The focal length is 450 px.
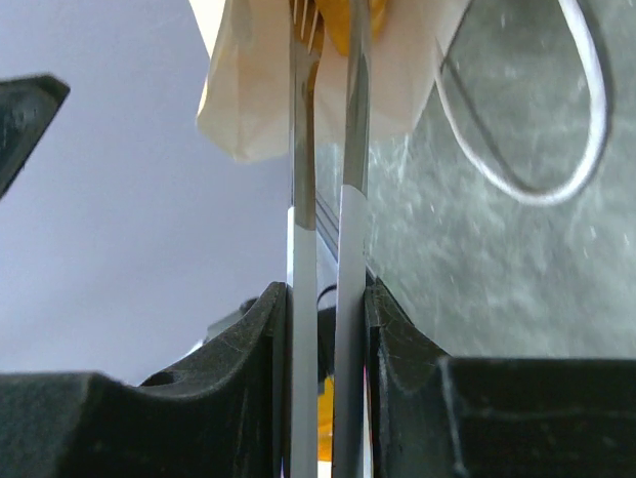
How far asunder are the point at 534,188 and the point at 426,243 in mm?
121

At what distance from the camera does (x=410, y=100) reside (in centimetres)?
26.0

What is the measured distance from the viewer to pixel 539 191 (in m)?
0.17

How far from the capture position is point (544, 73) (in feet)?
0.50

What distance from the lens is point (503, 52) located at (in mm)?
172

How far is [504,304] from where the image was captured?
0.707 ft

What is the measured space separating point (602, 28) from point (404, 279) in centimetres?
24.4

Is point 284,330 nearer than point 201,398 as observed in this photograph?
No

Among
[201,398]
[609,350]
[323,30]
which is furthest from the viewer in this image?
[323,30]

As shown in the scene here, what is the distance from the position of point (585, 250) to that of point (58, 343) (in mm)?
697

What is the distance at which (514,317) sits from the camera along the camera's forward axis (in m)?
0.21

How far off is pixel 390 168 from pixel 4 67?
452mm

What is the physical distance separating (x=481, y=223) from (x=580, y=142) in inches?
3.06

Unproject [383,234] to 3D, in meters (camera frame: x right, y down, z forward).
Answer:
(0.056, -0.004, 0.374)

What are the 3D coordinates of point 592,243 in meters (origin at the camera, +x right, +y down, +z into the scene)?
(0.097, 0.002, 0.150)

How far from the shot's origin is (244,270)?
0.69m

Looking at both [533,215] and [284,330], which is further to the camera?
[533,215]

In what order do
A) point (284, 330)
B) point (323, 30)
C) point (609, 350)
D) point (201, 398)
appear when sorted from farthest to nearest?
point (323, 30), point (609, 350), point (284, 330), point (201, 398)

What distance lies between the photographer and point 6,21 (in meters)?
0.48

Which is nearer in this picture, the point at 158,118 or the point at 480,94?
the point at 480,94

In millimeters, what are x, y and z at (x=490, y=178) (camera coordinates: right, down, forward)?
(80, -28, 202)

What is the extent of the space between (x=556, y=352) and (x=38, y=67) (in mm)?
575

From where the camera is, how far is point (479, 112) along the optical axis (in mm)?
197
